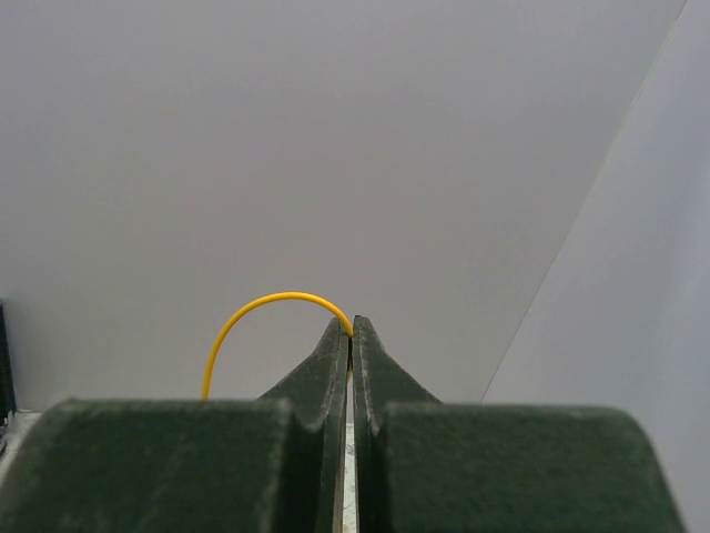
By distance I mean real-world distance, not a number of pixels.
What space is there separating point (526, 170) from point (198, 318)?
0.508m

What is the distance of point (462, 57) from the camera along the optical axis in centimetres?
50.1

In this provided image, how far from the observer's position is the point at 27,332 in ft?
1.991

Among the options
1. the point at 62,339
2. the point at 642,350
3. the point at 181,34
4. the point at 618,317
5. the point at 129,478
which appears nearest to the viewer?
the point at 129,478

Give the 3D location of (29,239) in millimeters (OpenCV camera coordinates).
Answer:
(-407, -40, 538)

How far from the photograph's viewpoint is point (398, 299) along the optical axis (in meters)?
0.675

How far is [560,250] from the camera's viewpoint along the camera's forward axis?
663mm

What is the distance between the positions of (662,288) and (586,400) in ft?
0.577

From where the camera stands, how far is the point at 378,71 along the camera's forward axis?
49.7 cm

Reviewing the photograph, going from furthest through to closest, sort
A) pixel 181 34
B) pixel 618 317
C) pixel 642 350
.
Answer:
pixel 618 317 > pixel 642 350 > pixel 181 34

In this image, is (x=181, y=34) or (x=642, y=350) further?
(x=642, y=350)

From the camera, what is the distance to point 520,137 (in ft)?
1.847

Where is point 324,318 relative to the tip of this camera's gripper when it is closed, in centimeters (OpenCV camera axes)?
(-4.6, 5.3, 52.3)

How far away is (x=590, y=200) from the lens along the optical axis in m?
0.612

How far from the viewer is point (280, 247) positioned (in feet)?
1.958

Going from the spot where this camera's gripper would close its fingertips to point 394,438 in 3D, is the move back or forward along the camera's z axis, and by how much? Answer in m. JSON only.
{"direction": "back", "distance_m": 0.114}

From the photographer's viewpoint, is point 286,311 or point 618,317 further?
point 286,311

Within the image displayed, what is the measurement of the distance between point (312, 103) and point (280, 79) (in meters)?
0.044

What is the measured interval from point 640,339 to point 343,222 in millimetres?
384

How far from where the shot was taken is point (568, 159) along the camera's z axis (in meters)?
0.590

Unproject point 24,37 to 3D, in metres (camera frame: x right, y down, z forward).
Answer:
(-0.331, -0.234, 0.432)

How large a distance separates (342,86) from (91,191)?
1.065 ft

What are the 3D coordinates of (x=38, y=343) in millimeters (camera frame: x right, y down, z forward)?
(-455, 104, 618)

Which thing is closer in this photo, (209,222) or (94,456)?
(94,456)

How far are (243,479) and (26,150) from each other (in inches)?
23.65

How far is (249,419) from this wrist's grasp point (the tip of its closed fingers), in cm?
11.6

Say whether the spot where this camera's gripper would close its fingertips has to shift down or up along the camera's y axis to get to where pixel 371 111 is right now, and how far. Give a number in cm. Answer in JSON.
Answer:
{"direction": "up", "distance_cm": 21.0}
